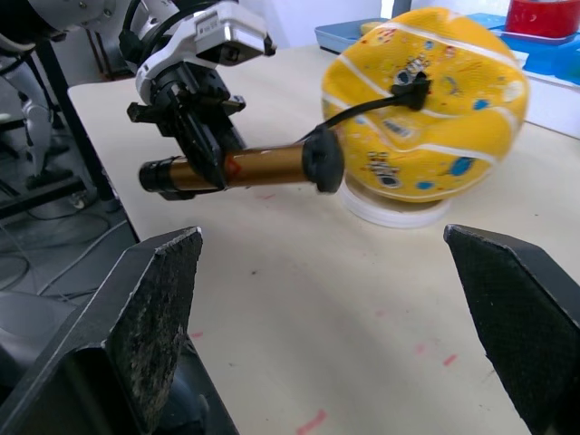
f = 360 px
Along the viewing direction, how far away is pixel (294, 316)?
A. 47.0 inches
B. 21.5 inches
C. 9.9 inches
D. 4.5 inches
C
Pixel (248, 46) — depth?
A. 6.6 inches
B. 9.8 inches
B
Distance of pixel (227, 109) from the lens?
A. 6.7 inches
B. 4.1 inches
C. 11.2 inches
C
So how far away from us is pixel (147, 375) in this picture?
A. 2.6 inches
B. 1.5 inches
A
